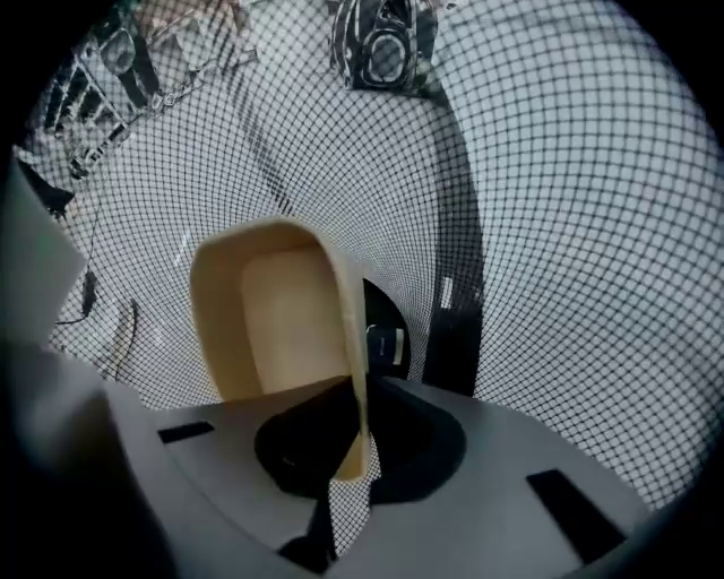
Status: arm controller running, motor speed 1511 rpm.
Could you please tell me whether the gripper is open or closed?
The gripper is closed on the thin wall of an object.

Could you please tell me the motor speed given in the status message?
The motor speed is 1511 rpm.

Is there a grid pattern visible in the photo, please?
Yes, there is.

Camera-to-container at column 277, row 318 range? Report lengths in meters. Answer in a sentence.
The photo places the container at column 277, row 318 at a depth of 0.128 metres.

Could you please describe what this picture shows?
A fisheye view from a gripper shows its dark fingertips at the wall of a beige, open container, with a black-and-white grid-patterned surface around it and clutter in the background.

